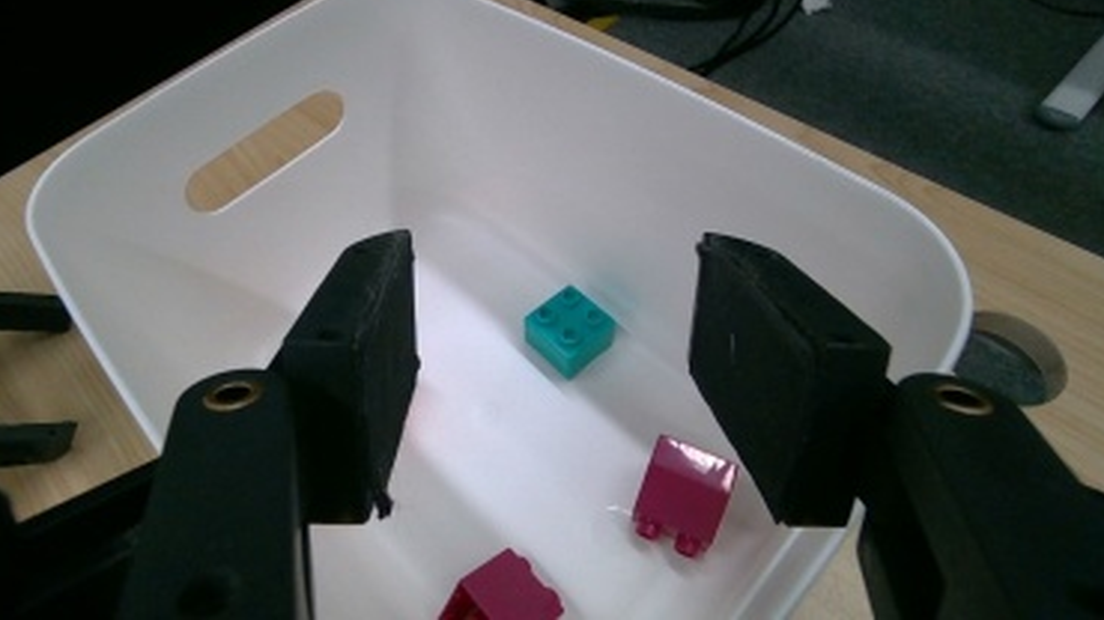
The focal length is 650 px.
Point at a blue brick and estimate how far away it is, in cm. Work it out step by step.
Position in the image: (571, 326)
Edges: (544, 303), (595, 354)
Apparent size = sqrt((595 - 544)^2 + (354 - 303)^2) = 72 px
Physical size: about 3.3 cm
Distance from the camera = focal length * physical size / apparent size = 650 * 3.3 / 72 = 29.8 cm
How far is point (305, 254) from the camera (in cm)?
33.7
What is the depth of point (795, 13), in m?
1.471
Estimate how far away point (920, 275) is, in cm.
17.5
